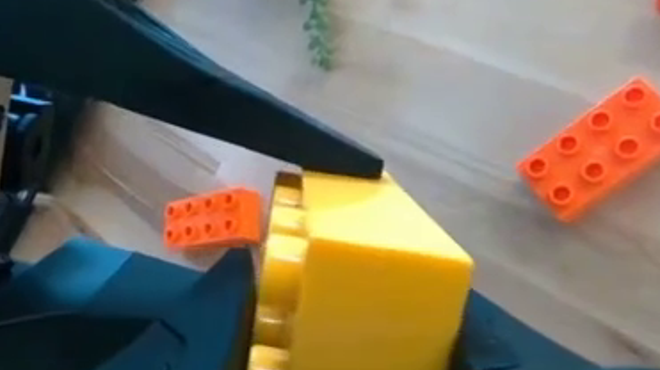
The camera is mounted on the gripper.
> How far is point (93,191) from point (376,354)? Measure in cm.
41.0 centimetres
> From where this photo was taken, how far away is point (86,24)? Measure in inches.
4.3 inches
